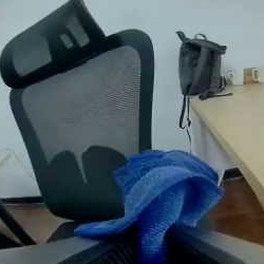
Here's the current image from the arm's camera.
Prompt: I'd like the distance from the camera to the spot at pixel (31,87).
Options: 271 millimetres | 578 millimetres | 396 millimetres | 845 millimetres
Response: 396 millimetres

Prompt: which one is more distant the spot at pixel (103,191) or the spot at pixel (191,52)
Options: the spot at pixel (191,52) | the spot at pixel (103,191)
Response: the spot at pixel (191,52)

Prompt: Is the separation between the spot at pixel (48,44) and the camera under 200 millimetres?
Options: Yes | No
Response: No

Prompt: how far the spot at pixel (100,168) from the spot at pixel (48,44)
Options: 319 millimetres | 180 millimetres
Response: 319 millimetres

Prompt: Please estimate how far the spot at pixel (97,191) lies from the spot at pixel (103,191).
Options: 17 millimetres | 44 millimetres | 27 millimetres
Response: 17 millimetres

